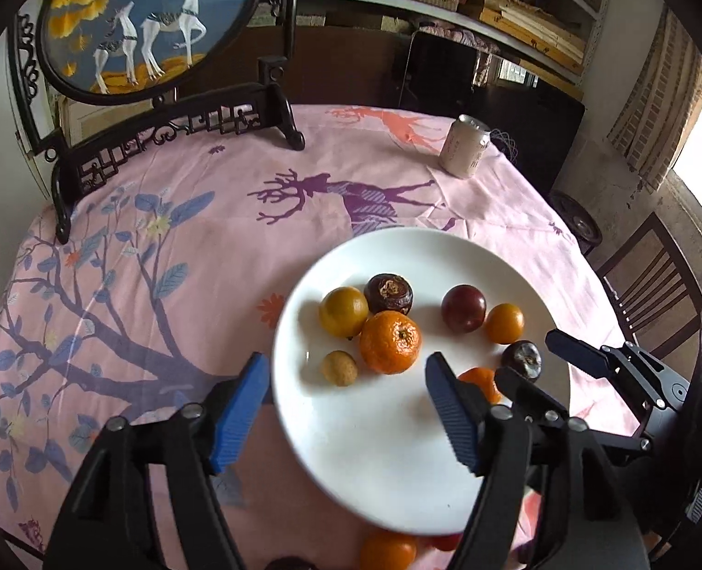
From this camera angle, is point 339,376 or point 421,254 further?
point 421,254

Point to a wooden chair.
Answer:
(654, 285)

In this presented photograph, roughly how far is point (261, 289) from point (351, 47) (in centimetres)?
99.2

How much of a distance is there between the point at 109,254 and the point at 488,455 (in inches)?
14.05

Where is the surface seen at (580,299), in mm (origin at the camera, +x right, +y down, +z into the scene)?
(304, 20, 284)

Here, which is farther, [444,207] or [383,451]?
[444,207]

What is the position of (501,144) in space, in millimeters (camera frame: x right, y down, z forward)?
(671, -617, 1012)

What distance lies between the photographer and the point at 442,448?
177 mm

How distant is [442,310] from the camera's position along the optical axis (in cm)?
22.5

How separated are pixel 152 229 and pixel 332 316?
227 millimetres

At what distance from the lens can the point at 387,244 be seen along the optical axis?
0.815 ft

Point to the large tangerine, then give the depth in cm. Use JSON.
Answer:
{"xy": [390, 342], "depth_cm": 18.1}

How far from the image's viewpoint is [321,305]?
0.658 feet

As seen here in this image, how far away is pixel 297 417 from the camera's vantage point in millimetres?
158

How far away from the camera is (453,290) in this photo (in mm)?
220

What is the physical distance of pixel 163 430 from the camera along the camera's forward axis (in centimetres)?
6.7

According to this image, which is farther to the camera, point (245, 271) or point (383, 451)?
point (245, 271)

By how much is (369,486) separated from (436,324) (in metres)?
0.14

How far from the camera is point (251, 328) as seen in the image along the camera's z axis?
21.0 cm
